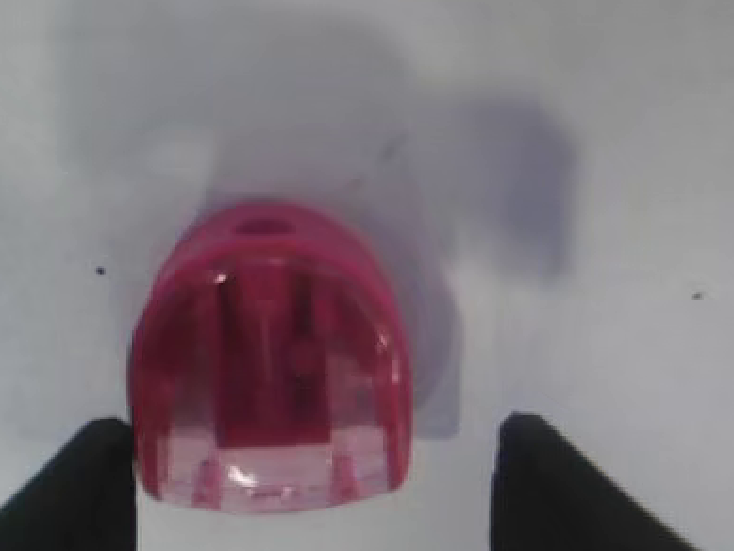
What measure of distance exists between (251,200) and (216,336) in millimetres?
22

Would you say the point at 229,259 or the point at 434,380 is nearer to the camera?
the point at 229,259

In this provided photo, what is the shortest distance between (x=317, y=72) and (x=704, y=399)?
0.074 metres

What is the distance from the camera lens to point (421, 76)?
0.121 meters

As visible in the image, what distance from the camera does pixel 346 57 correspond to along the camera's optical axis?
12.0 centimetres

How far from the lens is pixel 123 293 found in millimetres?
128

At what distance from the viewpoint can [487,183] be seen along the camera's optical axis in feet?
0.416

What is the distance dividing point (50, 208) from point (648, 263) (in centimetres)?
8.3

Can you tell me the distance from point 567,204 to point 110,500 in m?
0.070

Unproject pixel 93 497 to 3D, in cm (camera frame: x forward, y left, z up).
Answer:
(9.7, 2.9, -2.3)

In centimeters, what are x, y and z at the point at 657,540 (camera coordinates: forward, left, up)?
(9.1, -2.7, -2.5)

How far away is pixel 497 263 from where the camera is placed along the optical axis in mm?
131

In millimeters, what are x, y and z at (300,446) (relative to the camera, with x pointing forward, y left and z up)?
(121, 9, -22)

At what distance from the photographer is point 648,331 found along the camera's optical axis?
13.6 cm

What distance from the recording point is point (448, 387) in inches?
5.39

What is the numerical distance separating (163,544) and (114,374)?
0.029 meters

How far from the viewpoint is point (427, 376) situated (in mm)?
136

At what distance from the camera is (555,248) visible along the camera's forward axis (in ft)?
0.429

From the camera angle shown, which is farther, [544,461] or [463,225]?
[463,225]

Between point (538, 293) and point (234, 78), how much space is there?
5.2cm
